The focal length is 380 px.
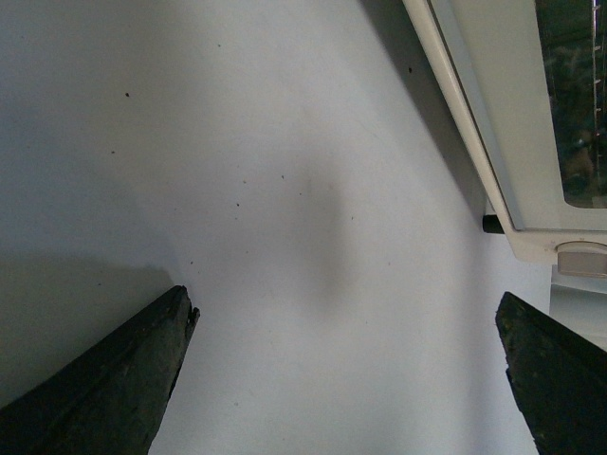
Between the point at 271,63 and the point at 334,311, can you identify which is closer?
the point at 271,63

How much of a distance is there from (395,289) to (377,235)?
38 mm

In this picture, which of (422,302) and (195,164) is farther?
(422,302)

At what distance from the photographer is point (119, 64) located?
8.8cm

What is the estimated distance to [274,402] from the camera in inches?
5.17

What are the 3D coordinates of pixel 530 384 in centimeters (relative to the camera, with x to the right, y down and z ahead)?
(5.2, 3.5, 8.6)

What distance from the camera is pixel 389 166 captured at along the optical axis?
0.658ft

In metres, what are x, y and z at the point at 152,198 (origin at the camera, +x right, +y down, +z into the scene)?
(-0.038, -0.009, 0.094)

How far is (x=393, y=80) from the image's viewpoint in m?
0.203

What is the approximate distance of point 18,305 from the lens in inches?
2.89

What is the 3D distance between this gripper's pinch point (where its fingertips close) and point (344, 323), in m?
0.070

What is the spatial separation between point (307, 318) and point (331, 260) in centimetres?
2.7

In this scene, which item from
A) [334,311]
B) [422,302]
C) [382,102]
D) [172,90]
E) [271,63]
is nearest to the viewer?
[172,90]

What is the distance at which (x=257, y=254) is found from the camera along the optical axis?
12.4 cm

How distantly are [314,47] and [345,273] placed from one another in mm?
93

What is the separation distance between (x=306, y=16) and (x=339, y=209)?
7.6 centimetres

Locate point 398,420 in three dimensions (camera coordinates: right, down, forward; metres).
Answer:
(0.055, 0.108, 0.216)

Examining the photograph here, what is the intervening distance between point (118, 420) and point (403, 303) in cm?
17.5

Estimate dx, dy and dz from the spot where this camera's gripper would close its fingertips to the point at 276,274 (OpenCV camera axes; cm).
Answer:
(-2.0, -0.4, 2.9)

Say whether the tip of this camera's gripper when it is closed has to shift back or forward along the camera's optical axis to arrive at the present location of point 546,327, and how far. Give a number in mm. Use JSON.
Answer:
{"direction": "back", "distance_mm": 20}

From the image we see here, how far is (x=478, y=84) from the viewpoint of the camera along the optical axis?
0.178 meters

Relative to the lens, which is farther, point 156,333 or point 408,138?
point 408,138

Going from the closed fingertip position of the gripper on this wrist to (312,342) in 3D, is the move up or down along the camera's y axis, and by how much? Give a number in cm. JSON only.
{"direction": "down", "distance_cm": 2.5}

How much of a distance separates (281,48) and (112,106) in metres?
0.067

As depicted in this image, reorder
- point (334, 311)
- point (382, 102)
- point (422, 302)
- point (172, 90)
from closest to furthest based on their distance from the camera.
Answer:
1. point (172, 90)
2. point (334, 311)
3. point (382, 102)
4. point (422, 302)

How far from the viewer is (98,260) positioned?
0.278ft

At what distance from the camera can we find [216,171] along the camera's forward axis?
110 mm
